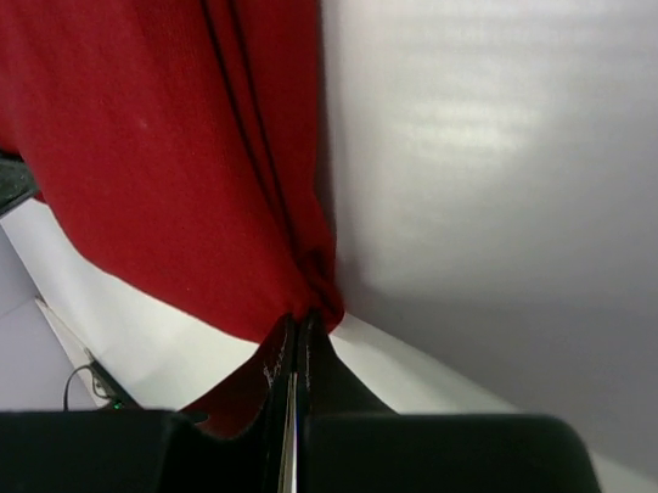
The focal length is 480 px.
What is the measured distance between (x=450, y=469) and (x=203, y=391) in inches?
12.90

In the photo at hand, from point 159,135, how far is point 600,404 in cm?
12.9

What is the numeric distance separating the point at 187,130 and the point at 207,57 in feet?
0.064

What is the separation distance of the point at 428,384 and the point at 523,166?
0.078 metres

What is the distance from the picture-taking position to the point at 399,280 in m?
0.131

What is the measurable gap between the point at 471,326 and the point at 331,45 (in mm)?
75

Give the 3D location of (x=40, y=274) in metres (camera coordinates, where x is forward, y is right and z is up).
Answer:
(0.636, -0.390, -0.038)

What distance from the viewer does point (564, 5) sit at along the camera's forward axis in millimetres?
74

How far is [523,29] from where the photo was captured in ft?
0.263

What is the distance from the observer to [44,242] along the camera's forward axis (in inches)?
19.40

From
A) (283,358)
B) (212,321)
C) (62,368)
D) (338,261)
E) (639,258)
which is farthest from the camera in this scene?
(62,368)

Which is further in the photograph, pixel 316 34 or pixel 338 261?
pixel 338 261

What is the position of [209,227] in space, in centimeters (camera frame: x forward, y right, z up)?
(14.2, -3.5, 0.6)

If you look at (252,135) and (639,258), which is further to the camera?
(252,135)

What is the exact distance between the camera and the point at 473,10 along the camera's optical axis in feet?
0.276

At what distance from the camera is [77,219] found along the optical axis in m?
0.199

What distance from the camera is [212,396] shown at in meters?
0.084

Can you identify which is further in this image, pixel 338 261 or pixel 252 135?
pixel 338 261

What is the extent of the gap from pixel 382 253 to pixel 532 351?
1.74 inches

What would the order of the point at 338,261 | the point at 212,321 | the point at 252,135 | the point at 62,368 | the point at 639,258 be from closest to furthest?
the point at 639,258 → the point at 252,135 → the point at 338,261 → the point at 212,321 → the point at 62,368

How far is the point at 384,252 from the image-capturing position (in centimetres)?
13.0

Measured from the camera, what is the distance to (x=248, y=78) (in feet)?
0.392

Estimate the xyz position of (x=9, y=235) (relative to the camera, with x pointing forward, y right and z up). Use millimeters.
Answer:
(674, -459, 16)
